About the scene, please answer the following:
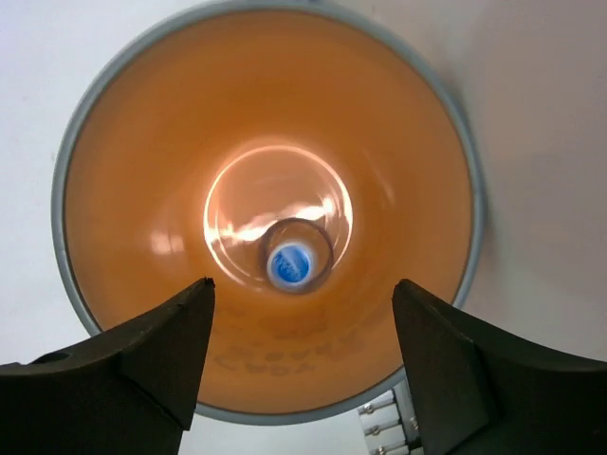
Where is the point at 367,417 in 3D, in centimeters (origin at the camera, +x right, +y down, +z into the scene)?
(7.2, 23.5, 47.0)

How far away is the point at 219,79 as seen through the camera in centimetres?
25.2

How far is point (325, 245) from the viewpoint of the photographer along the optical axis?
441mm

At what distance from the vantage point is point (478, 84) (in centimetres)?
20.9

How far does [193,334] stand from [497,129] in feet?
0.611

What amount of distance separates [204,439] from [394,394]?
0.245 m

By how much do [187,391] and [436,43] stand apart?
0.242 metres

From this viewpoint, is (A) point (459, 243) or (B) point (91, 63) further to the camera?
(B) point (91, 63)

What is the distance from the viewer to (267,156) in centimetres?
42.9

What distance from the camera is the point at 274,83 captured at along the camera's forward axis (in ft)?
0.902

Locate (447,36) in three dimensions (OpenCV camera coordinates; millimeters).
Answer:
(84, -120, 226)

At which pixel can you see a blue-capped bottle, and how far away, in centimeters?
(290,263), 43.6 centimeters

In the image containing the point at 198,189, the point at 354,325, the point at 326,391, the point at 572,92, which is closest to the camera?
the point at 572,92

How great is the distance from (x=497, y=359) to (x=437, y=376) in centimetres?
3.4

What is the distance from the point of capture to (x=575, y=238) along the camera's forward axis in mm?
173

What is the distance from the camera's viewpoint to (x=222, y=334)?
1.020 feet

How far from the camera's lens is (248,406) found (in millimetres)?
212

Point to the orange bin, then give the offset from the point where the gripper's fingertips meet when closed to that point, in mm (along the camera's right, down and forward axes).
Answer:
(71,190), offset (-127, -44, 52)

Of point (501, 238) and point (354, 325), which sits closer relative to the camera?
point (501, 238)
